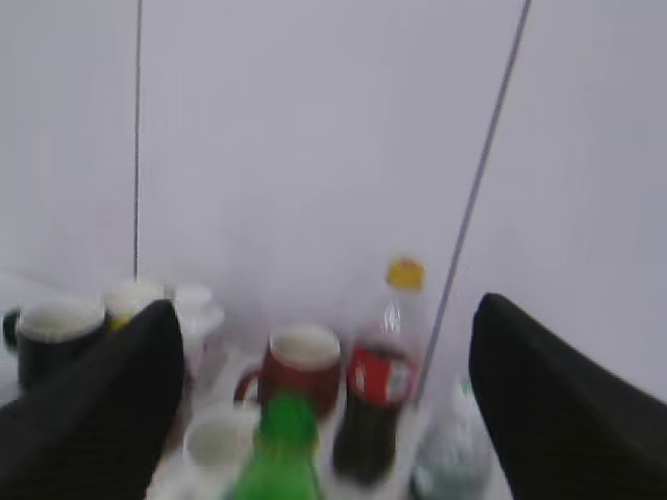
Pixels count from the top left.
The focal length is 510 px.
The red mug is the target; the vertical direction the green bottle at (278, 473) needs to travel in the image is up.
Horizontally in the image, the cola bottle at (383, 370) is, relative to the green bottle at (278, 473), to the right.
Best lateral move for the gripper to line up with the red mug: left.
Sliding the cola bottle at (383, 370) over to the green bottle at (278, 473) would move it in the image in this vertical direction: down.
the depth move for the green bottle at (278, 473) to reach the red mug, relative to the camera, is farther
